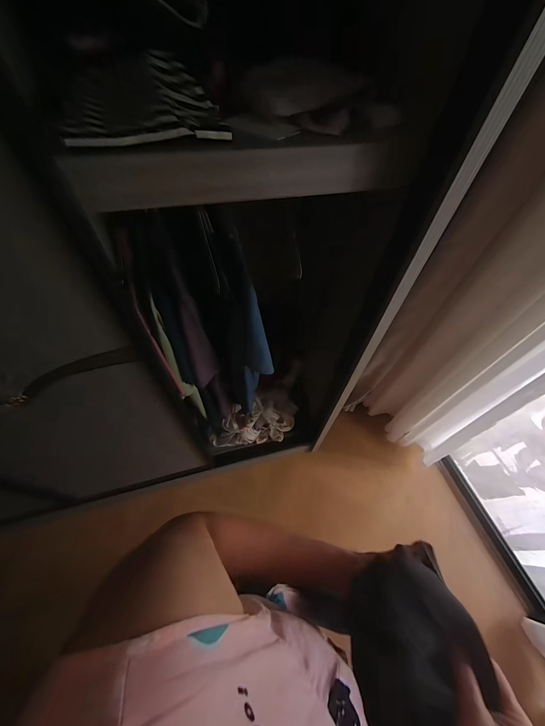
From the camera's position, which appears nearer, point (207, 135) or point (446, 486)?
point (207, 135)

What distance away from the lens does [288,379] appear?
4.020 feet

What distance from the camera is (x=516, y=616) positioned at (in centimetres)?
104.9

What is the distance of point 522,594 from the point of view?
1059mm

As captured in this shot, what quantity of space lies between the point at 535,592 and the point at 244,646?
1.568m

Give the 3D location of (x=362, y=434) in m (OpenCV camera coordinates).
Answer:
(0.469, 0.373, 1.364)

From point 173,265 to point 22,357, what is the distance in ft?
1.050

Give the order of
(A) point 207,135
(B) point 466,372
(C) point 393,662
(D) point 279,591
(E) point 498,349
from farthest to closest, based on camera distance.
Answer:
(B) point 466,372, (E) point 498,349, (D) point 279,591, (A) point 207,135, (C) point 393,662

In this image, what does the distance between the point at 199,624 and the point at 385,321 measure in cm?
58.2

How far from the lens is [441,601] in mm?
283

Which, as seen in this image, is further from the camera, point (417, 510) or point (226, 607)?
point (417, 510)

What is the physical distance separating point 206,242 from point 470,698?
2.448 ft

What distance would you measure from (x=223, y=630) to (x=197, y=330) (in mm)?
542

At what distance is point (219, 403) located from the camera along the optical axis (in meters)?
0.947

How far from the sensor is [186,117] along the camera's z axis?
1.165 feet

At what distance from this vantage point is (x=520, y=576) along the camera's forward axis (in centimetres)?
107.5

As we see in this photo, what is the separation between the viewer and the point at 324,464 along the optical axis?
4.173 feet

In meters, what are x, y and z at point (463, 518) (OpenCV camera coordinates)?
(0.884, 0.719, 1.213)

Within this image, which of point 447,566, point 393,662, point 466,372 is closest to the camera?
point 393,662

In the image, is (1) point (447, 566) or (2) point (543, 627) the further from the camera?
(1) point (447, 566)

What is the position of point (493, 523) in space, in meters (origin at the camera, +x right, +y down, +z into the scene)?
(0.981, 0.714, 1.164)

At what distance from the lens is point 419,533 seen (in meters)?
1.211

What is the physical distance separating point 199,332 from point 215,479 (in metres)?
0.869
